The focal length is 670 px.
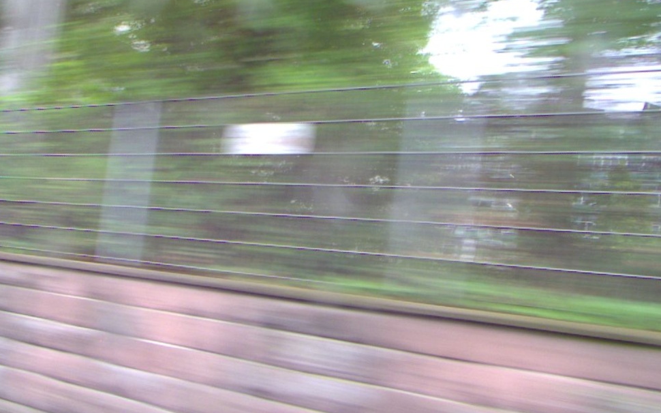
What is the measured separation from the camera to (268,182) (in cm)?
480

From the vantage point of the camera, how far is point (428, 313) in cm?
382

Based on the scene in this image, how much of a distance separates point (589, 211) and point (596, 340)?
99cm

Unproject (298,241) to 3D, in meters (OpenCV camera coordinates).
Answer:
(-0.22, 0.23, 4.49)

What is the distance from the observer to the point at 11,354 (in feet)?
17.9

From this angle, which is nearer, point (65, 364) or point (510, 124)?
point (510, 124)

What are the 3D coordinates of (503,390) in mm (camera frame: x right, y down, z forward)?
(906, 926, 3511)

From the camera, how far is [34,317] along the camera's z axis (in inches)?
211

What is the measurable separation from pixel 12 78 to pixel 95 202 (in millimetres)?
2972

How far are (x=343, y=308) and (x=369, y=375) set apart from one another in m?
0.42

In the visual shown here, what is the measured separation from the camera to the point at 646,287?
3.59 meters

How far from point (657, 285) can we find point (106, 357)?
3.69m

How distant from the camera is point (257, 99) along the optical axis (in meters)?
4.97

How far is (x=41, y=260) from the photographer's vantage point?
546 centimetres

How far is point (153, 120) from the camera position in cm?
544

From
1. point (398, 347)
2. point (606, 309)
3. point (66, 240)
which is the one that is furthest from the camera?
point (66, 240)

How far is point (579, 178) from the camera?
424 centimetres

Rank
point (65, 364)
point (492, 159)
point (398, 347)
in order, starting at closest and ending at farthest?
point (398, 347) < point (492, 159) < point (65, 364)

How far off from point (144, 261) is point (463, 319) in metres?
2.44

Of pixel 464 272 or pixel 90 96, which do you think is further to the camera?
pixel 90 96

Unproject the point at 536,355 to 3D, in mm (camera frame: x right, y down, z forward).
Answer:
(1063, 747, 3508)

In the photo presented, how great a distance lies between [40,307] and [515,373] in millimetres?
3837

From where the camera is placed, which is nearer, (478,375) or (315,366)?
(478,375)
